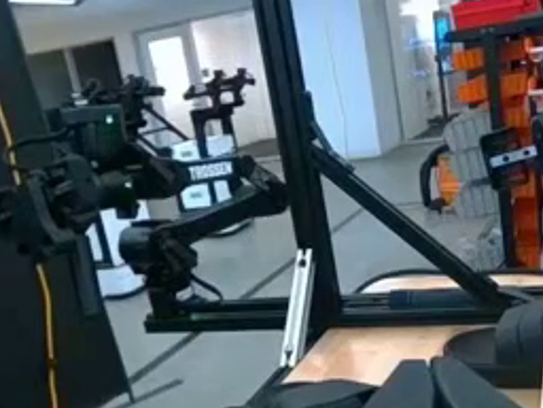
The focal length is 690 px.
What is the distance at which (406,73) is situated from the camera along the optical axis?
4605 millimetres

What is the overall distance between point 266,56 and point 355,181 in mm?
171

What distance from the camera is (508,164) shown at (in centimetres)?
64.2

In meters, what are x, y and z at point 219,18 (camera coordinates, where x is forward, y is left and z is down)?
(4.491, 0.301, -1.157)

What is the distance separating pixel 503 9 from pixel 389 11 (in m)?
2.401

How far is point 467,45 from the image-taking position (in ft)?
7.800

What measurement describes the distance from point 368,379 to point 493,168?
0.251m

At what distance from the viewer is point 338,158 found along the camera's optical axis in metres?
0.804

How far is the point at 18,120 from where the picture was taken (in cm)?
225.5

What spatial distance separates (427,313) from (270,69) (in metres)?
0.334

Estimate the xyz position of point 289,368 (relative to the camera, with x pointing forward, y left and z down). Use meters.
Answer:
(0.766, -0.023, 0.187)

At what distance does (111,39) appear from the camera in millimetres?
4709

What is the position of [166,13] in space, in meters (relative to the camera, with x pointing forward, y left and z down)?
(4.564, 0.637, -1.190)

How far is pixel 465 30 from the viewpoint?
7.577 ft

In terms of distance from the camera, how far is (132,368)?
2.724 m

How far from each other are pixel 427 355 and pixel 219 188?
1.375 feet

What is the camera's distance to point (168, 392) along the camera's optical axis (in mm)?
2474
